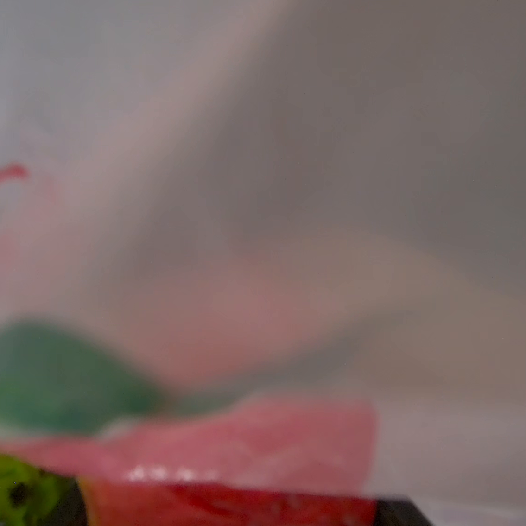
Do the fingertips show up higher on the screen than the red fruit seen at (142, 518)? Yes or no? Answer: Yes
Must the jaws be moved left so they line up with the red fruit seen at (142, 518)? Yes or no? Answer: Yes
